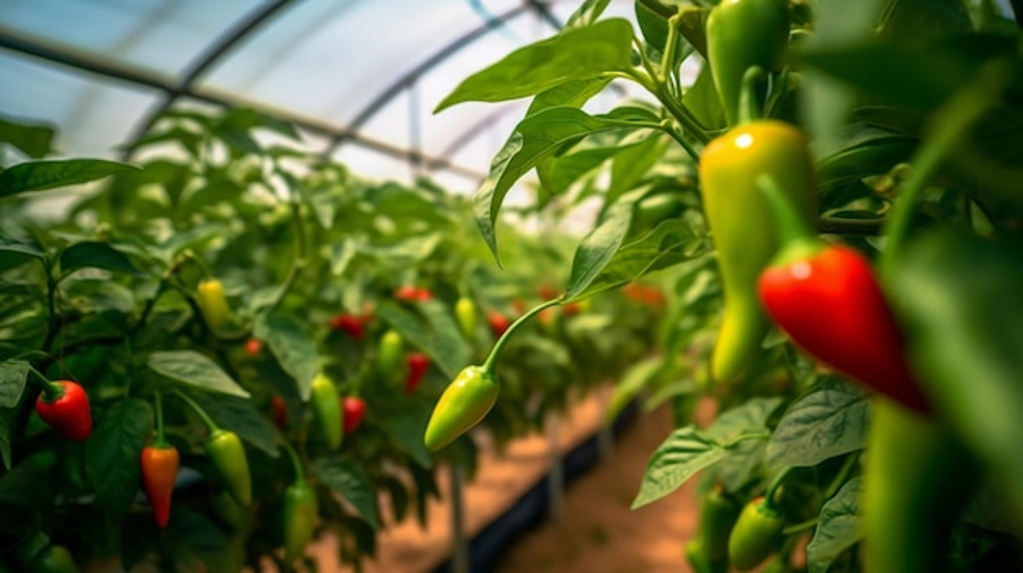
The green chili pepper at (749, 224) — depth? Use centimetres. Number only.
28.6
How far from the camera would you say the green leaf at (549, 64) is? Use centimetres. Number only.
40.2
I'm checking: the plant stem at (938, 151) further than 10 cm from the camera?
yes
